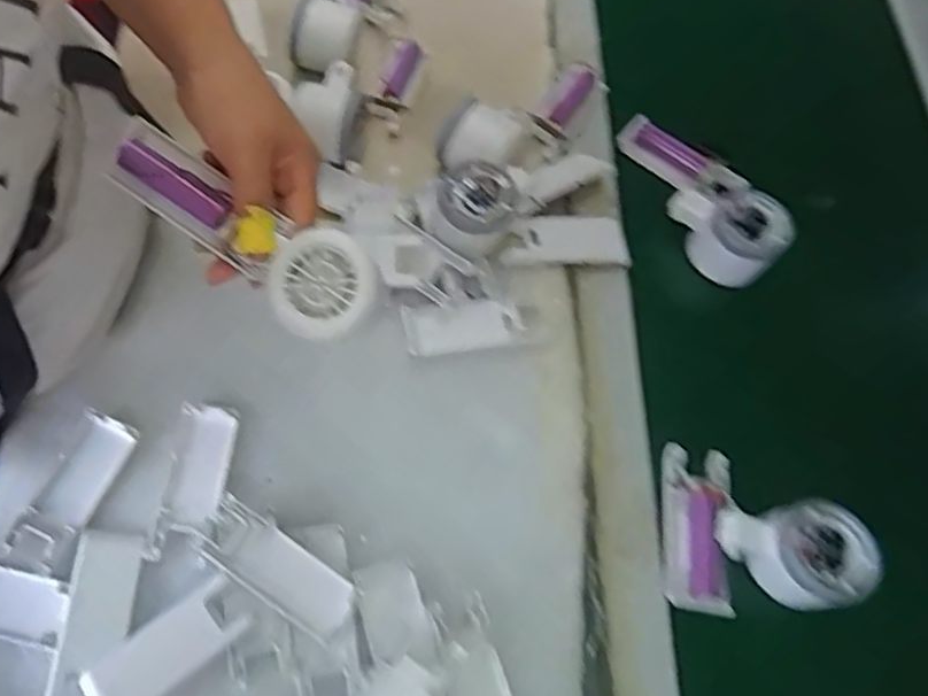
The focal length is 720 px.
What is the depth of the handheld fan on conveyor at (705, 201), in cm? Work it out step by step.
Opposite edges: (616, 137), (784, 252)
True size: about 16.9 cm
Size in pixels = sqrt((784 - 616)^2 + (252 - 137)^2) = 204 px
Depth = focal length * true size / size in pixels = 720 * 16.9 / 204 = 59.6 cm
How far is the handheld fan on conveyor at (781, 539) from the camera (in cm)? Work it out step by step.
Opposite edges: (660, 552), (880, 552)
True size: about 14.2 cm
Size in pixels = 880 - 660 = 220 px
Depth = focal length * true size / size in pixels = 720 * 14.2 / 220 = 46.5 cm
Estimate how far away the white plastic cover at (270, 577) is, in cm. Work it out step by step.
Opposite edges: (210, 519), (349, 625)
True size: about 10.9 cm
Size in pixels = sqrt((349 - 210)^2 + (625 - 519)^2) = 175 px
Depth = focal length * true size / size in pixels = 720 * 10.9 / 175 = 44.8 cm
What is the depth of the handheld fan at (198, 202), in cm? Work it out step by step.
Opposite edges: (133, 122), (366, 321)
True size: about 16.5 cm
Size in pixels = sqrt((366 - 133)^2 + (321 - 122)^2) = 306 px
Depth = focal length * true size / size in pixels = 720 * 16.5 / 306 = 38.8 cm
